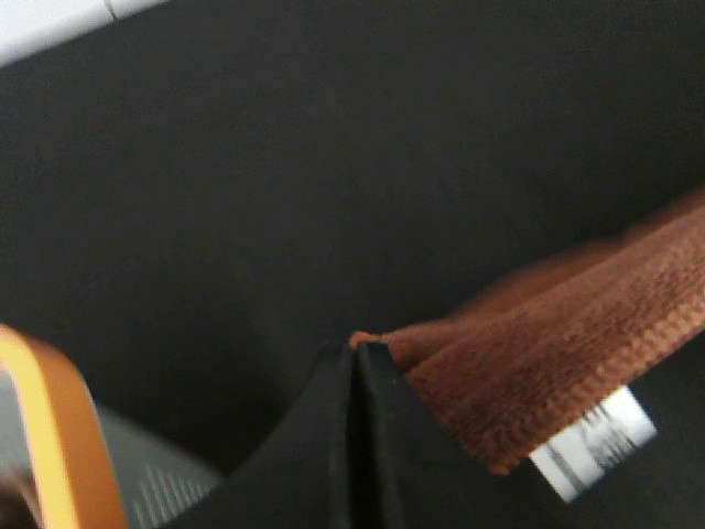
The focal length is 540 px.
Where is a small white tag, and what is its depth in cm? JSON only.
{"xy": [590, 443], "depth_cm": 30.6}
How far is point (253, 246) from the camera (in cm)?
44.3
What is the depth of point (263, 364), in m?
0.382
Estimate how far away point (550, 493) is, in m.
0.297
